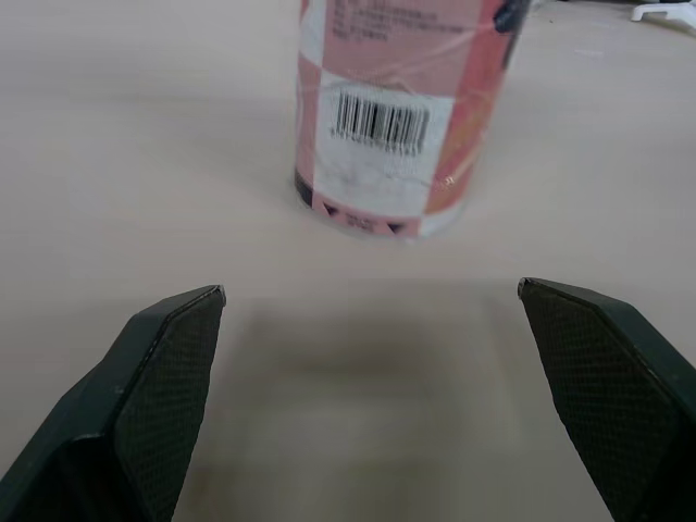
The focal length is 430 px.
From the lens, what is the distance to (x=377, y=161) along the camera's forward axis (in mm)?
129

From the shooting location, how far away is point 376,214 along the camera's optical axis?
0.459 ft

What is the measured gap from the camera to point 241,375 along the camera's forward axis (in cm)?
9.5

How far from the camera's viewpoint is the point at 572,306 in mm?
81

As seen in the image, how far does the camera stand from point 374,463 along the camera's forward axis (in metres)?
0.083

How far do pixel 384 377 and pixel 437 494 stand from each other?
0.096 feet

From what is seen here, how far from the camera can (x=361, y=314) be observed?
0.114 m

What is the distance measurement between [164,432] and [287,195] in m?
0.099

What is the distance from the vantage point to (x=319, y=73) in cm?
12.0

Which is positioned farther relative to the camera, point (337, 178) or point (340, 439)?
point (337, 178)

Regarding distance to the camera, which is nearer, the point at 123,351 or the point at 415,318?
the point at 123,351

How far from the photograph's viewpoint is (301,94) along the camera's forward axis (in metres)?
0.131

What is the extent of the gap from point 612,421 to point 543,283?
0.109ft

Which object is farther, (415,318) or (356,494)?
(415,318)

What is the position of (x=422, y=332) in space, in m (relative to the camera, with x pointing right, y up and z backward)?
(0.019, -0.018, -0.110)

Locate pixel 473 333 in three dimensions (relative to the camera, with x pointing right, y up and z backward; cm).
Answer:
(3.2, -1.9, -10.9)

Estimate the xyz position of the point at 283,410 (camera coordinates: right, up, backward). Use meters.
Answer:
(-0.014, -0.032, -0.090)

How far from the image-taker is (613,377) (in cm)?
6.8

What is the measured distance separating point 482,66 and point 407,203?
0.148 feet

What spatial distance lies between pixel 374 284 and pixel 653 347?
0.071 metres

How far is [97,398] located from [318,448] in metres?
0.043
